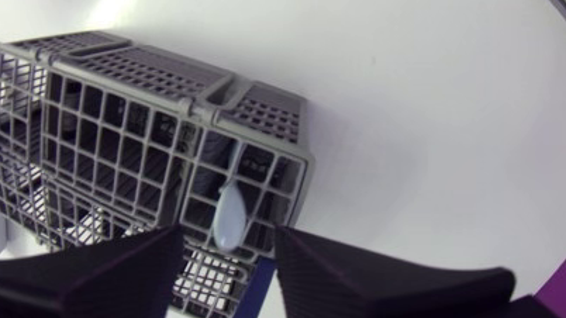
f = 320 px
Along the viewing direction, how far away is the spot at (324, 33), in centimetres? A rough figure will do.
23
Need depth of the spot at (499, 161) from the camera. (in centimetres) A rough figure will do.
26
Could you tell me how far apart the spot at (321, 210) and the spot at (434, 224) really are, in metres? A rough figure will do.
0.12
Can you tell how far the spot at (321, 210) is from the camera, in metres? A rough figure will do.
0.29
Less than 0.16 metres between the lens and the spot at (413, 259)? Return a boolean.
false
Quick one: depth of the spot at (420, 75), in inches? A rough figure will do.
9
